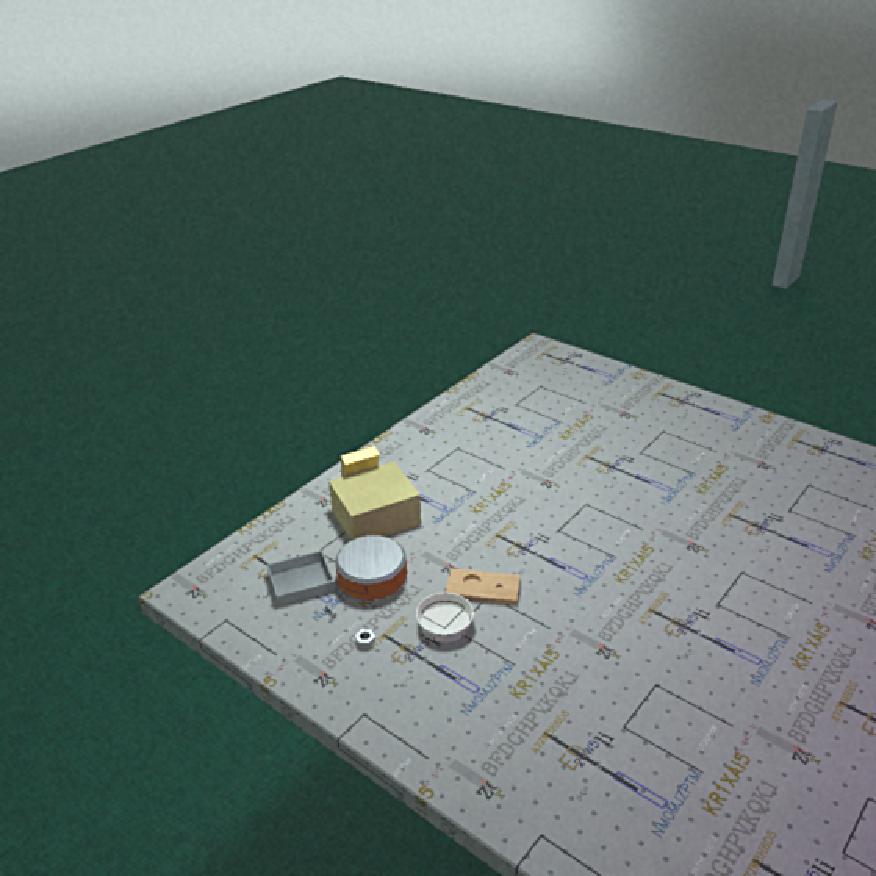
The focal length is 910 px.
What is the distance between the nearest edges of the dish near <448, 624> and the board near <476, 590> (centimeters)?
1.1cm.
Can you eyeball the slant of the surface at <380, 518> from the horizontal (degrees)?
90 deg.
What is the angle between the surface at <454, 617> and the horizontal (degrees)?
1 deg.
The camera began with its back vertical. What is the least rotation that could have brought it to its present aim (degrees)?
34 deg.
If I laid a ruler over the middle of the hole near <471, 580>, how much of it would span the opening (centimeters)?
2.2cm.
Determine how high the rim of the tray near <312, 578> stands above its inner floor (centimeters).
1.4cm.
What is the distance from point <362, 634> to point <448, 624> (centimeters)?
9.8cm.
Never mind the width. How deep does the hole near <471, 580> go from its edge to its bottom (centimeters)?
0.6cm.
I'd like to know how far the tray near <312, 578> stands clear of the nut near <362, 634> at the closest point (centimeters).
8.2cm.
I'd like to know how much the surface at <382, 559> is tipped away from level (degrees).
0 deg.
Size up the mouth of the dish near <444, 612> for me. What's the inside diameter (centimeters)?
6.3cm.
